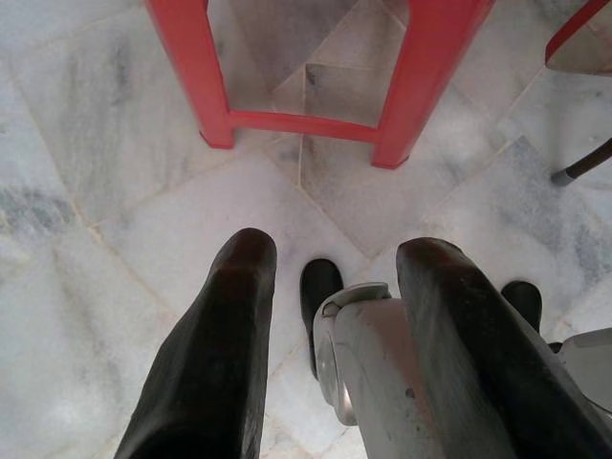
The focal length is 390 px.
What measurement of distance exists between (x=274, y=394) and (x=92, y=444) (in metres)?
0.305

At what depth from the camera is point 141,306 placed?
63.3 centimetres

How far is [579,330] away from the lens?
25.09 inches

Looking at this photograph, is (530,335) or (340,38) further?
(340,38)

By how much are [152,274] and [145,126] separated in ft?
0.811

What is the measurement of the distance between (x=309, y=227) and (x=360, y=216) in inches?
3.37

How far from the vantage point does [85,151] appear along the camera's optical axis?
648 millimetres

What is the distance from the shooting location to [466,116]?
0.654 metres

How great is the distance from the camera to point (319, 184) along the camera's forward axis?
644 mm

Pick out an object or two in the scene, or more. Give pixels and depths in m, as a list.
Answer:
- marble floor [87, 239]: 0.639 m

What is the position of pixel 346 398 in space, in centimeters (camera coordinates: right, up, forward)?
(2.7, -11.0, 25.2)

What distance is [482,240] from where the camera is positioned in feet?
2.115

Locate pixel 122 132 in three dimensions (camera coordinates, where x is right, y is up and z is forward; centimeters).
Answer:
(-30.5, 16.3, 64.9)

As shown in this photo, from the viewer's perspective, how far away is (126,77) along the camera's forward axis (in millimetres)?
653

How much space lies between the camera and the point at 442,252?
0.087m

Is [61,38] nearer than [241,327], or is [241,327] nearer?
[241,327]

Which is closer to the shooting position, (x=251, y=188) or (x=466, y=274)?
(x=466, y=274)

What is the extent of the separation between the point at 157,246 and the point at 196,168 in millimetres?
142
